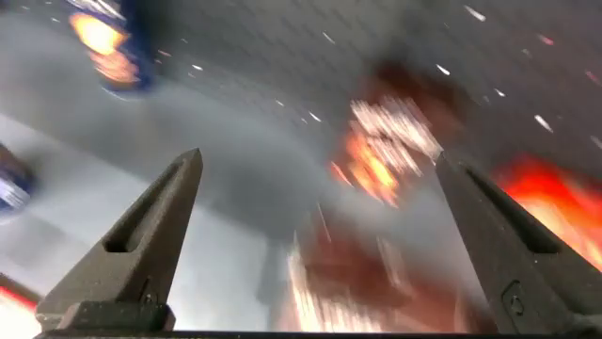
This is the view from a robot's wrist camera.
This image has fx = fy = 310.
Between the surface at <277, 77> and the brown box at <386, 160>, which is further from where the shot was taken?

The surface at <277, 77>.

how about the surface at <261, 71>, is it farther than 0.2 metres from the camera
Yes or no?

Yes.

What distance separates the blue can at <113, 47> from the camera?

0.358 metres.

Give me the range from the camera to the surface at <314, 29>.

0.338 metres.

